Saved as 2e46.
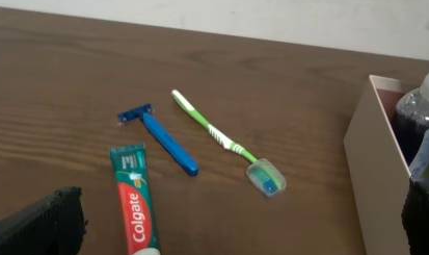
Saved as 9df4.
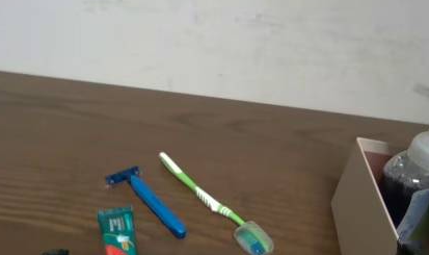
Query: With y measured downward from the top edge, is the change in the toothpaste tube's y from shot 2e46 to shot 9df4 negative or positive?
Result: positive
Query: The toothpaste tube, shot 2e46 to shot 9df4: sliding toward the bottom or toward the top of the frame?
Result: toward the bottom
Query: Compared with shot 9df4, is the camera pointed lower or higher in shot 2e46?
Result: lower
